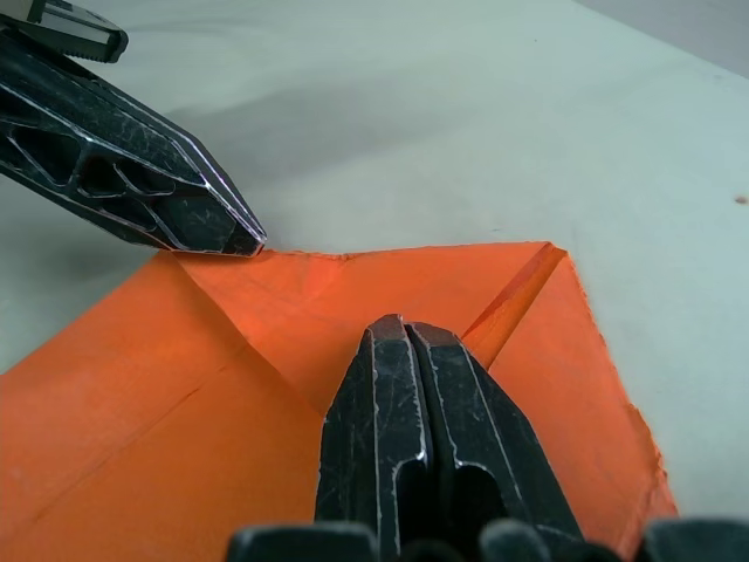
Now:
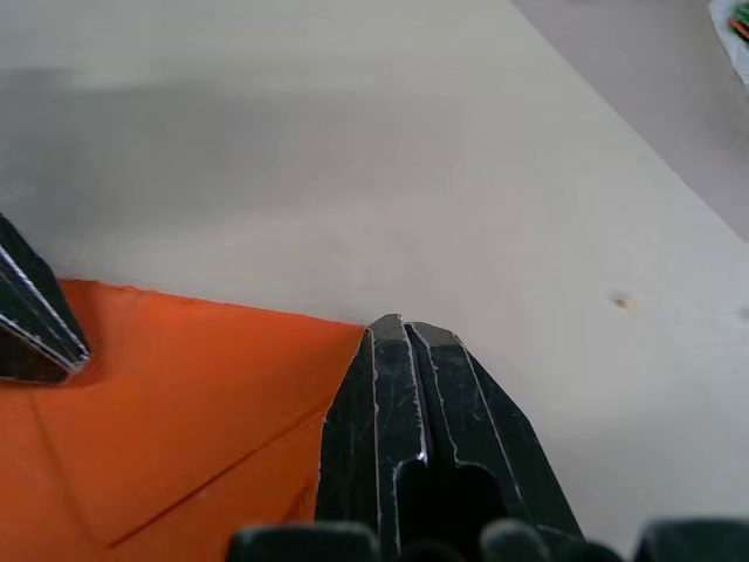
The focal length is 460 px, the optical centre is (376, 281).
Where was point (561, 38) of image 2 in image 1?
out of view
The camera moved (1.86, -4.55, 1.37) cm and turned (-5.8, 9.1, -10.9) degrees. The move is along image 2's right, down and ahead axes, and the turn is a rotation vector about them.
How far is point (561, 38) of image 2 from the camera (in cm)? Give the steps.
Match in image 1: out of view, so can't triangulate
Estimated depth ≈ 22.5 cm
